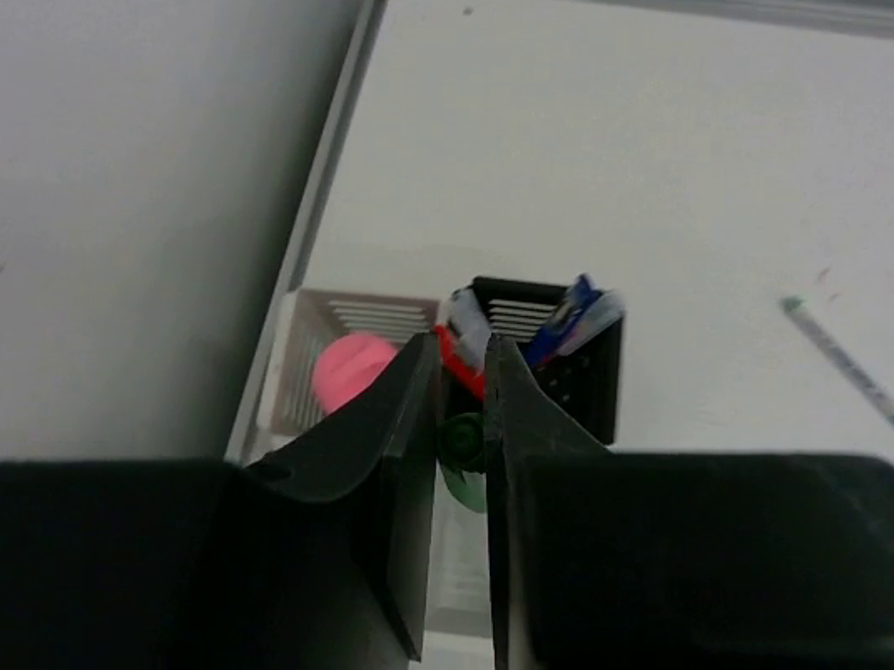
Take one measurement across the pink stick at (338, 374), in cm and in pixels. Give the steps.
Physical size ≈ 3.9 cm
Endpoints: (315, 398), (378, 336)
Apparent size = √((378 − 315)² + (398 − 336)²) = 88 px
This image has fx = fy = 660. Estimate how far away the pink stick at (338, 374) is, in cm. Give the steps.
Distance from the camera = focal length × physical size / apparent size = 660 × 3.9 / 88 = 29.2 cm
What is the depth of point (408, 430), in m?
0.093
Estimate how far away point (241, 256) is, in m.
0.547
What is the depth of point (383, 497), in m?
0.075
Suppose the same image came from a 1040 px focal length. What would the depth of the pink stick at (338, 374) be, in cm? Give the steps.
Distance from the camera = focal length × physical size / apparent size = 1040 × 3.9 / 88 = 46.1 cm
